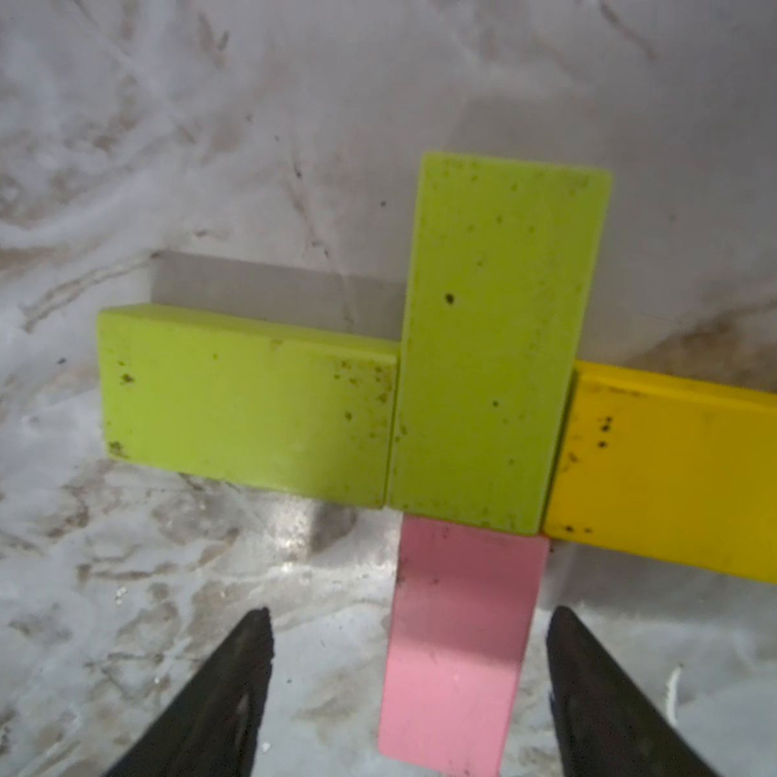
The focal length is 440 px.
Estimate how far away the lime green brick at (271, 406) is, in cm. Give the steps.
True span ≈ 5.8 cm
Edges: (101, 379), (389, 425)
Span in the image = √((389 - 101)² + (425 - 379)²) = 292 px
Depth = focal length × true span / span in the image = 440 × 5.8 / 292 = 8.7 cm
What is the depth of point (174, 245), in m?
0.093
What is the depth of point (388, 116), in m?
0.081
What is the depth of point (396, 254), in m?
0.087
